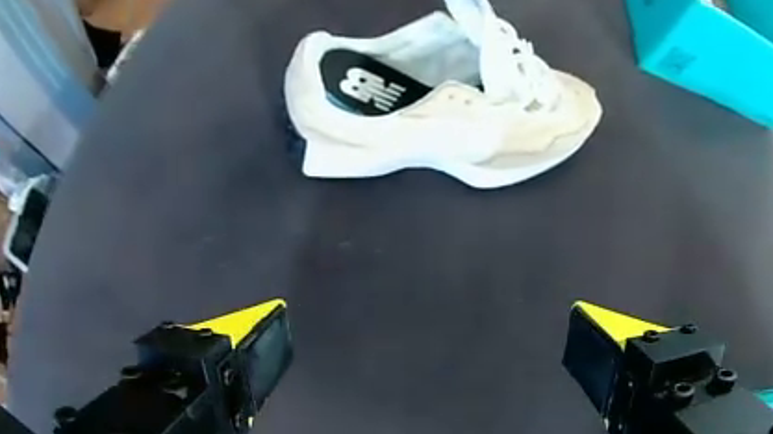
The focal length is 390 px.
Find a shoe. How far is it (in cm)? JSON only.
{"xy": [451, 95], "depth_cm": 26.2}
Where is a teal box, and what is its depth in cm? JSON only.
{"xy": [744, 58], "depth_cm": 37.4}
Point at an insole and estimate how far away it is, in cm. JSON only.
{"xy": [364, 86], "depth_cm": 29.6}
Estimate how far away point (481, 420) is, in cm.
26.5
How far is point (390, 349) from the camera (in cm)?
28.3
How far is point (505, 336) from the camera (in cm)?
29.8
